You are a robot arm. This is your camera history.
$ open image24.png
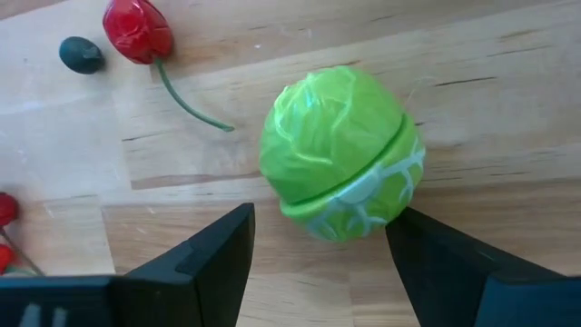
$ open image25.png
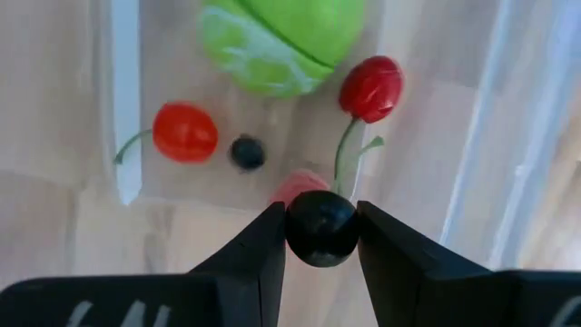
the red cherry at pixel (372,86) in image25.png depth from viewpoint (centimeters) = 11
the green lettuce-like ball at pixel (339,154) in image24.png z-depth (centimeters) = 8
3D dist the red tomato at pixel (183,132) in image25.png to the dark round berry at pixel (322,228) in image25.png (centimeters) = 7
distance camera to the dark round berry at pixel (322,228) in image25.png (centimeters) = 9
